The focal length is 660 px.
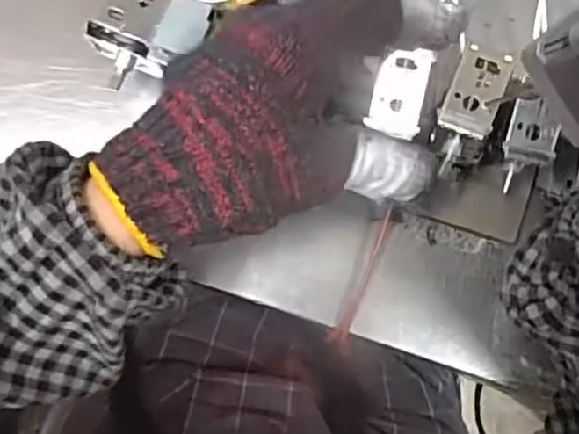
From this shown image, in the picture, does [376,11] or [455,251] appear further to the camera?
[455,251]

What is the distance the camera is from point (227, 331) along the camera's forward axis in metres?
0.60

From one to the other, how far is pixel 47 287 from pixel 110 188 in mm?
44

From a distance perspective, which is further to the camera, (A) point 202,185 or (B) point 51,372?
(B) point 51,372

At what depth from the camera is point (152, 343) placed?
0.57 m

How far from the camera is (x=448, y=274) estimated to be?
35.6cm

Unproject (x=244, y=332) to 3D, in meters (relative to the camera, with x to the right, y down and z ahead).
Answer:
(-0.041, 0.106, 0.603)

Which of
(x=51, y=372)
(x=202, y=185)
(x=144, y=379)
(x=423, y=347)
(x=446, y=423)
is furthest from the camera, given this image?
(x=446, y=423)

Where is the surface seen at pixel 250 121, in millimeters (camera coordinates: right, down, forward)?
(-14, -35, 247)

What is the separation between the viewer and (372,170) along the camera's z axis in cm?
28.2

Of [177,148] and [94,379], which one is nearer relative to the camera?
[177,148]

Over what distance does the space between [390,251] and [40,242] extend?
0.600ft

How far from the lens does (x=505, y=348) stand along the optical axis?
352 millimetres

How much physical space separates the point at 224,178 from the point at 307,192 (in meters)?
0.04

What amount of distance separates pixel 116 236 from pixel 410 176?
0.416ft

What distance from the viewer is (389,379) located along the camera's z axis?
63.0 centimetres

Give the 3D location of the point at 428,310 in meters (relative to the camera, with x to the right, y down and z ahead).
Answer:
(0.075, 0.051, 0.354)

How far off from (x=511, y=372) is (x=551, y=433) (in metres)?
0.04

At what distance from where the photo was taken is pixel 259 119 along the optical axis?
24.7 centimetres

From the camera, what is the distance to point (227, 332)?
0.59 m

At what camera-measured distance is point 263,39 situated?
0.25 metres

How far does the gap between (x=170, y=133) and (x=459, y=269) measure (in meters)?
0.18

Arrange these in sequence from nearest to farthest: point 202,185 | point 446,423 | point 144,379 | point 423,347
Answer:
point 202,185 < point 423,347 < point 144,379 < point 446,423
